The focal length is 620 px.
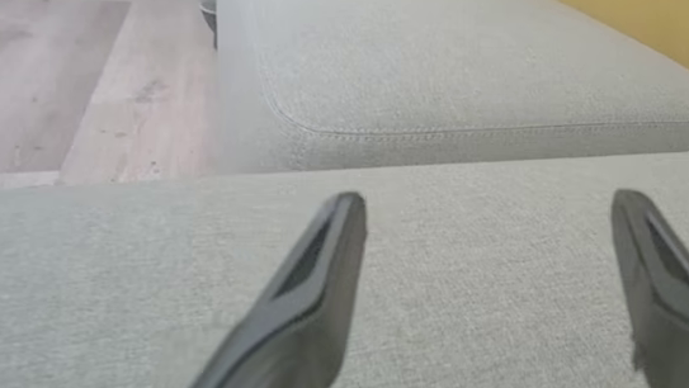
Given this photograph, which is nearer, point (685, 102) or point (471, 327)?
point (471, 327)

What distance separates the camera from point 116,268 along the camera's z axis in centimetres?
28.3

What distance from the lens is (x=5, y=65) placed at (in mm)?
1585

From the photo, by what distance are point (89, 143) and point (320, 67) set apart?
0.752 m

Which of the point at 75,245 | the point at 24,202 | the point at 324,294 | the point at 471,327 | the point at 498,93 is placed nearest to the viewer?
the point at 324,294

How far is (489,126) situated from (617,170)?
0.558ft

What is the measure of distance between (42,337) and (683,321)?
0.229 metres

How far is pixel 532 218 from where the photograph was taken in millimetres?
316

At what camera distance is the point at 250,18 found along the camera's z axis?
0.839 metres

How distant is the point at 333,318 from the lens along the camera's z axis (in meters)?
0.084

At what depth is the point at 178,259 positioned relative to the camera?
28.9 cm

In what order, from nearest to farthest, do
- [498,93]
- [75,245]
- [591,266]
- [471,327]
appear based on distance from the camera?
[471,327] < [591,266] < [75,245] < [498,93]

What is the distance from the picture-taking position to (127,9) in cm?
208.0

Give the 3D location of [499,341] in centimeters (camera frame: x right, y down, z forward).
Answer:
(5.8, 5.6, 23.0)

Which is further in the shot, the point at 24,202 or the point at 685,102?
the point at 685,102

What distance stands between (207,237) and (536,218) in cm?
16.1

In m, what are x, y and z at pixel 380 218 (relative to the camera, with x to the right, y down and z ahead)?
(0.018, 0.012, 0.321)

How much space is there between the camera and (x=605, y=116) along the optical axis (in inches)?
22.44

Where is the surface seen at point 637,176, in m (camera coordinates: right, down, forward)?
(0.186, -0.011, 0.370)

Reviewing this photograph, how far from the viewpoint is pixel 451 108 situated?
21.69 inches

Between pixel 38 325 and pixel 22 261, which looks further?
pixel 22 261

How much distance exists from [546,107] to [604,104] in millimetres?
67

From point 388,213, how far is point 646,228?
0.238 meters
